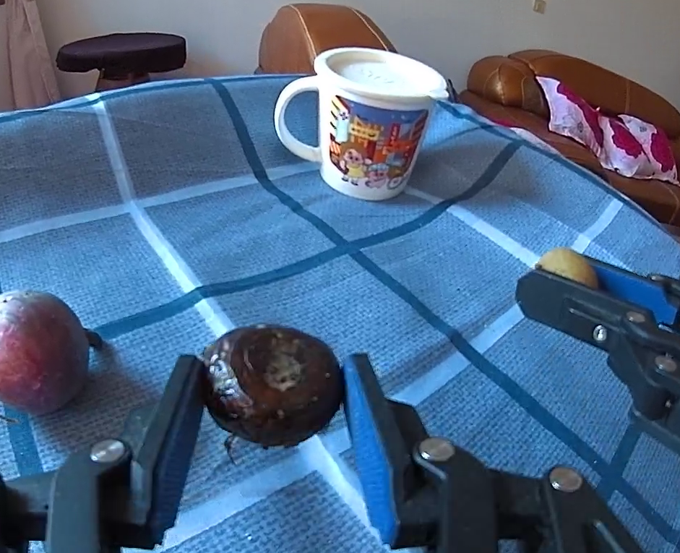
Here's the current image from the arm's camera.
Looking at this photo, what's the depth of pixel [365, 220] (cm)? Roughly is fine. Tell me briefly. Somewhere near 32cm.
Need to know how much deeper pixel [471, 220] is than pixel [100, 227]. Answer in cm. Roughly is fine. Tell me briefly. By about 7cm.
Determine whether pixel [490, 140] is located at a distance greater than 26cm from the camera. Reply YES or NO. YES.
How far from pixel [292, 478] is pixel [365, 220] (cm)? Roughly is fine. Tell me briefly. About 21cm apart.
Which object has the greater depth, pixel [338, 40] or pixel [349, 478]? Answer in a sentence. I'd go with pixel [338, 40].
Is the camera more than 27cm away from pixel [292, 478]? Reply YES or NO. NO.
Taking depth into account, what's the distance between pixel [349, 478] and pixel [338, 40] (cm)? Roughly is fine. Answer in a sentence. It's about 126cm.
